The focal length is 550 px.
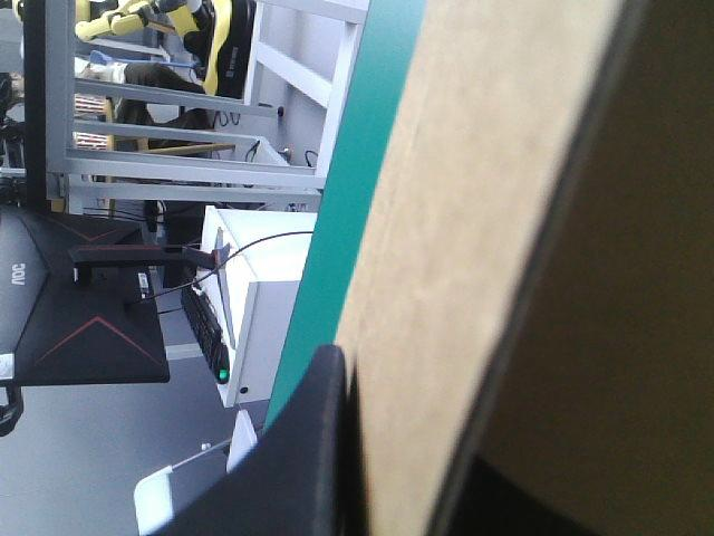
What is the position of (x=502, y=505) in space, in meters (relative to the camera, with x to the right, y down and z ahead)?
(0.017, 0.030, 0.063)

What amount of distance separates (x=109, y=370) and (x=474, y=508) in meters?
1.358

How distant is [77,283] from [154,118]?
2250mm

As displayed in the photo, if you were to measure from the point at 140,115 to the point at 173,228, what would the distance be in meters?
1.760

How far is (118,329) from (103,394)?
1.702 meters

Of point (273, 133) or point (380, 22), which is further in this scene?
point (273, 133)

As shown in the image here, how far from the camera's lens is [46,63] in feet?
4.819

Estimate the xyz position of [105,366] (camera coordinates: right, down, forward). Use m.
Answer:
(-0.563, 0.291, 1.270)

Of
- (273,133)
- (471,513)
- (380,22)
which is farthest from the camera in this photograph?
(273,133)

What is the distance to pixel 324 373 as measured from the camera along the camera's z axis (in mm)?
100

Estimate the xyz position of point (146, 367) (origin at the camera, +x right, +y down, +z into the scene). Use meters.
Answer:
(-0.483, 0.302, 1.304)

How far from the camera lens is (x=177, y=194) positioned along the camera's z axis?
1950 millimetres

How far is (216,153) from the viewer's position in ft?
9.275

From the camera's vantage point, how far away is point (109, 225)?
175.5 cm

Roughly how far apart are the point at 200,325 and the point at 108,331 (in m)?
0.429

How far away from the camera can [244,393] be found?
1.618m

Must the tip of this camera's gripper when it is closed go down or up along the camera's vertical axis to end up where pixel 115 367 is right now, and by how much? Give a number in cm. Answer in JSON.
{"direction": "down", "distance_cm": 26.4}

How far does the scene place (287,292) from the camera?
4.916ft

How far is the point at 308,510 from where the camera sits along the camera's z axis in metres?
0.062

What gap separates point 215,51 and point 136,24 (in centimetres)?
59.3

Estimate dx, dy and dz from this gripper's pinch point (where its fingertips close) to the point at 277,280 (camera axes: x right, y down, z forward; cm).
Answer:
(-20.2, 7.9, 135.4)

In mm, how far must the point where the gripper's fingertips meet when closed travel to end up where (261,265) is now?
1416

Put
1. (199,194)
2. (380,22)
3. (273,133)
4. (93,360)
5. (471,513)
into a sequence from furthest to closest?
(273,133) → (199,194) → (93,360) → (380,22) → (471,513)

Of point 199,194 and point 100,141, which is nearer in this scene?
point 199,194

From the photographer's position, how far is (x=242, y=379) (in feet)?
5.211

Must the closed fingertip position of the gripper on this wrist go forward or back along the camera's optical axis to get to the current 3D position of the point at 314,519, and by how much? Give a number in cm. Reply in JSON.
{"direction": "back", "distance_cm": 6.0}

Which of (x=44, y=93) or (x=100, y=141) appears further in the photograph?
(x=100, y=141)
